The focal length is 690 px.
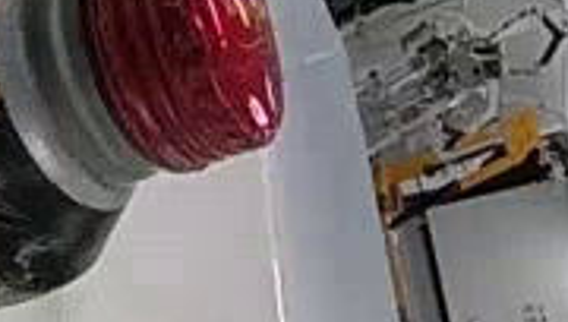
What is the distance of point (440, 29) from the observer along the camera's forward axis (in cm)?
437.9

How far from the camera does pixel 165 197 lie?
0.264m

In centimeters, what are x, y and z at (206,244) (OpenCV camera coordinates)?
(-2.9, 3.0, 25.0)

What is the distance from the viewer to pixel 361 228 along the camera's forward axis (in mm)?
513

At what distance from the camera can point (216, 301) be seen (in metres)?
0.240

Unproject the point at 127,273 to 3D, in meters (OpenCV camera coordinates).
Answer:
(-0.060, 0.043, 0.259)

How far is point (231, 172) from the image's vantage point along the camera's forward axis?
257 mm

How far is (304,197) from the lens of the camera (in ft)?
1.787

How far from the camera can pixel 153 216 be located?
0.864ft

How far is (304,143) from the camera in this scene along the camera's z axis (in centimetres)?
56.4

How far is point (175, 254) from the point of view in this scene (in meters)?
0.253

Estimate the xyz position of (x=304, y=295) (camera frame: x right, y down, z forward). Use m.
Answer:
(0.014, 0.100, 0.513)
